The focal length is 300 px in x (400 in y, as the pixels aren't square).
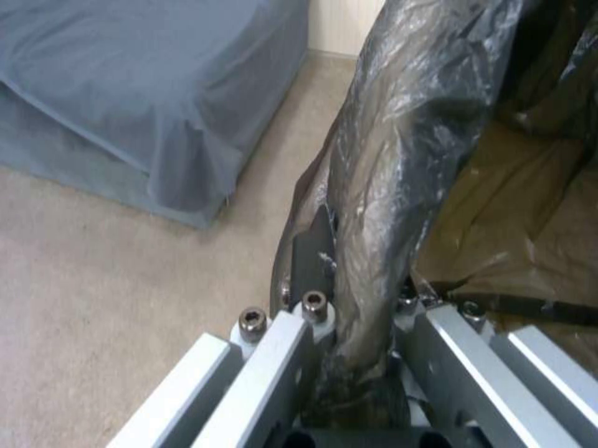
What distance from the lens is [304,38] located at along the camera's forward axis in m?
0.977

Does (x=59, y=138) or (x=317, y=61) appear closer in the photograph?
(x=59, y=138)

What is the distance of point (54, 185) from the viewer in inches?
32.99

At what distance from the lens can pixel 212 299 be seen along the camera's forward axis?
2.047 feet

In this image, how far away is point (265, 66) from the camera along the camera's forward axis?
0.728 m

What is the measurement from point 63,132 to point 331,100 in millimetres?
736

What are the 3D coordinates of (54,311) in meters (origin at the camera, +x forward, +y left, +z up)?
(0.625, 0.501, -0.127)

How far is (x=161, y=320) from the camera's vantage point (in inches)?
23.78

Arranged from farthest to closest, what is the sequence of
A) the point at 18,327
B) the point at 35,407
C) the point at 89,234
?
the point at 89,234 → the point at 18,327 → the point at 35,407

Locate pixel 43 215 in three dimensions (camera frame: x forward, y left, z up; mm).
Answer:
(777, 651, 26)

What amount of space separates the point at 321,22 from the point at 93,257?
939 mm

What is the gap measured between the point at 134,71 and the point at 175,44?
0.316 feet

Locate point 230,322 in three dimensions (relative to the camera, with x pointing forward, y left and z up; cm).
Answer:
(59.5, 13.3, -13.5)

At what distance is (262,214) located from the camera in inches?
29.48

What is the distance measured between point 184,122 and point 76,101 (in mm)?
195

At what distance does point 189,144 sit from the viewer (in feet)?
1.730

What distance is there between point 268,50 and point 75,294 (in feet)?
1.923

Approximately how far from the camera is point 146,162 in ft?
1.808

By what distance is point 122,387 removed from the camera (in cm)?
53.4

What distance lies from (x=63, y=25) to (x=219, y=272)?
496mm

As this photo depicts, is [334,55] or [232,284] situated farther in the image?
[334,55]

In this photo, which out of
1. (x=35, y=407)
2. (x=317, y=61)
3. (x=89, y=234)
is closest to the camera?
(x=35, y=407)

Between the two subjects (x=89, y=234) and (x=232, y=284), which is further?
(x=89, y=234)
